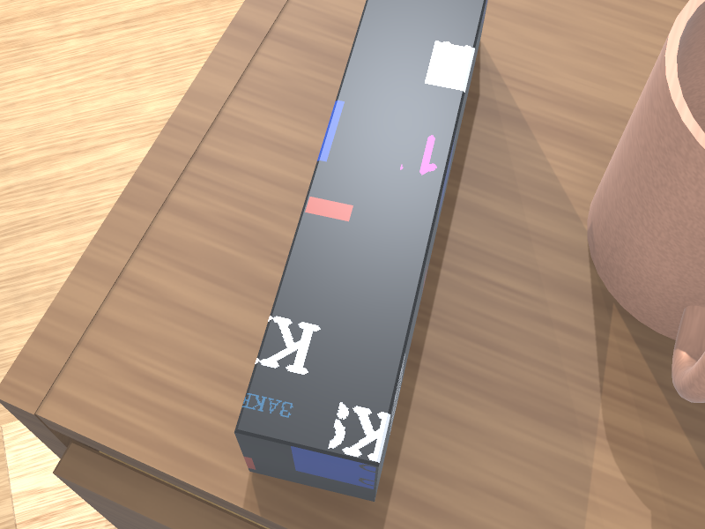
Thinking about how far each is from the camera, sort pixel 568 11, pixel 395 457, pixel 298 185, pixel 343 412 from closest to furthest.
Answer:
pixel 343 412
pixel 395 457
pixel 298 185
pixel 568 11

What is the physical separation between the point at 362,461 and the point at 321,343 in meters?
0.034

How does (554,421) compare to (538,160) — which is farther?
(538,160)

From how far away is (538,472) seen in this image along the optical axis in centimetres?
28.3

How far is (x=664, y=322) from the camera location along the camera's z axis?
29.6 cm

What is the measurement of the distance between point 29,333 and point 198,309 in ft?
5.458

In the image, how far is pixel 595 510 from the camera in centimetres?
27.8

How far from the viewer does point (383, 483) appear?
28.1 centimetres

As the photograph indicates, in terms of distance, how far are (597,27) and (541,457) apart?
6.78 inches

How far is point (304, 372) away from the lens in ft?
0.823

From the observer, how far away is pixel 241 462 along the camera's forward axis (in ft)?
0.931

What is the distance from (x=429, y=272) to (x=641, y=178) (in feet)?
0.260

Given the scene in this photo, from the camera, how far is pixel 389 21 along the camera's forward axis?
30.5 centimetres

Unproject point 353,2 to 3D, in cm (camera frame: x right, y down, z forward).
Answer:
(0.1, -10.3, 36.5)

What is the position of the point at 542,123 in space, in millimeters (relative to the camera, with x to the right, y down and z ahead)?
(69, -51, 340)

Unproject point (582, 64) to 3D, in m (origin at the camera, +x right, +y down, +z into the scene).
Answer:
(0.087, -0.075, 0.352)

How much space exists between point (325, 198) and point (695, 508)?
14.4 cm

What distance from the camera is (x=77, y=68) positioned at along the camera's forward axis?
7.052ft

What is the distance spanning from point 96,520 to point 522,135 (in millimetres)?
664

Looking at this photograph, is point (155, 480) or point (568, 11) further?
point (568, 11)

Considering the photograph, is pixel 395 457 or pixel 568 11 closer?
pixel 395 457

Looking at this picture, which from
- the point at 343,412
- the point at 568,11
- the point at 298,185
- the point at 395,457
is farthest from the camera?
the point at 568,11

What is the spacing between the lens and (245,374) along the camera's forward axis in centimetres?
29.6
